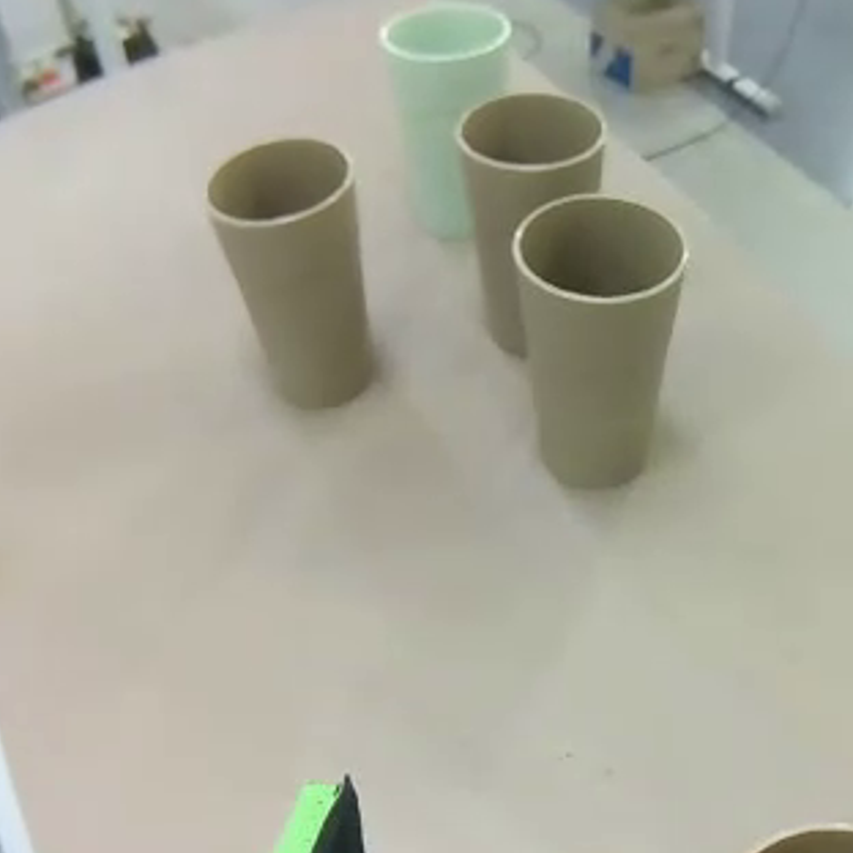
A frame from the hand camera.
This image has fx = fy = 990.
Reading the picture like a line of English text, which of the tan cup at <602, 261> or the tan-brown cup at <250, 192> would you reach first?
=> the tan-brown cup
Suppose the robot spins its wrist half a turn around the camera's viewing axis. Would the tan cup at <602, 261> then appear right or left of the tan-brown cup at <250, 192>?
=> left
